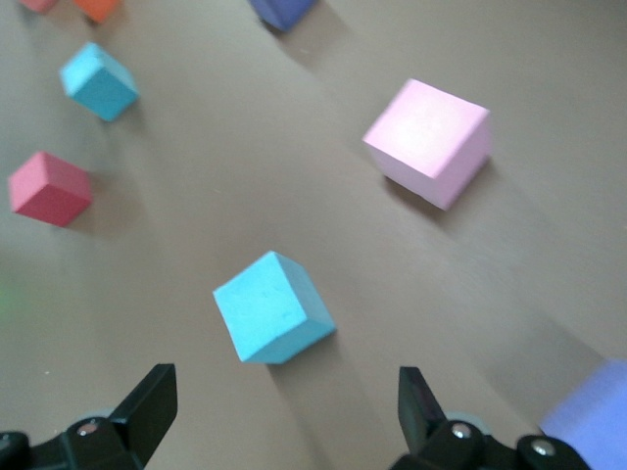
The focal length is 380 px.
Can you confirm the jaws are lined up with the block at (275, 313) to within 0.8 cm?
no
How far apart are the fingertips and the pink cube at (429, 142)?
18 cm
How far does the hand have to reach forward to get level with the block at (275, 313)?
11 cm
